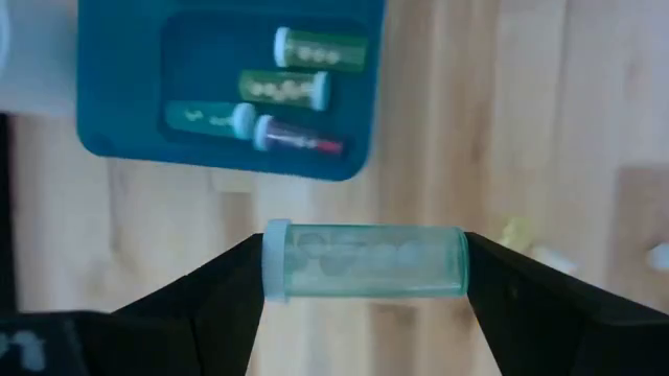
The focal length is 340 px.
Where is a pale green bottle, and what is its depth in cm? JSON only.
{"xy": [364, 260], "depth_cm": 10.0}
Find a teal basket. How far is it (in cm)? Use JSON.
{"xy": [119, 124], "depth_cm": 23.5}
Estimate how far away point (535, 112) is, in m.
0.24
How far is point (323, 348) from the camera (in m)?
0.27
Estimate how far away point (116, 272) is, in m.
0.29
